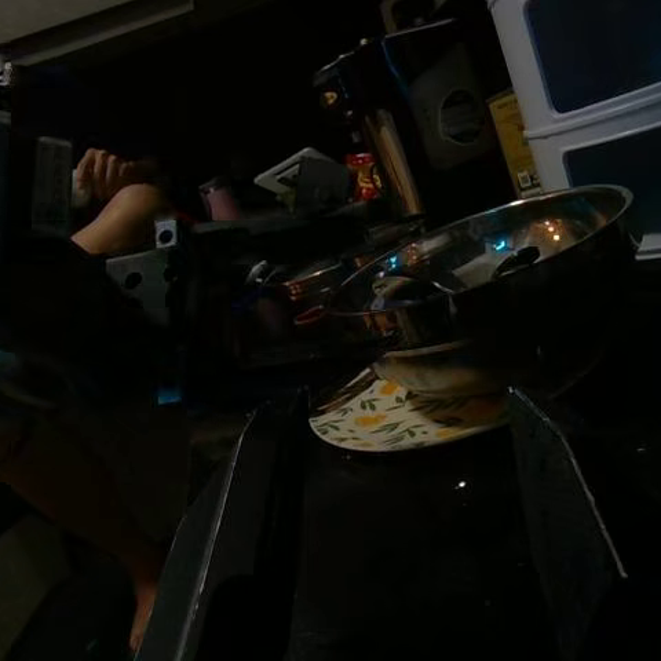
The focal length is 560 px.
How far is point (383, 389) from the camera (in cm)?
34.7
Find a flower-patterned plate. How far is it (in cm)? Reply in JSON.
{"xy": [389, 419], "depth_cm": 30.4}
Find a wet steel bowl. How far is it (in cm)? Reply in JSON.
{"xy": [506, 299], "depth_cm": 23.2}
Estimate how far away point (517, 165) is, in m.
0.693
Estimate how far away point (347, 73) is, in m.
0.659
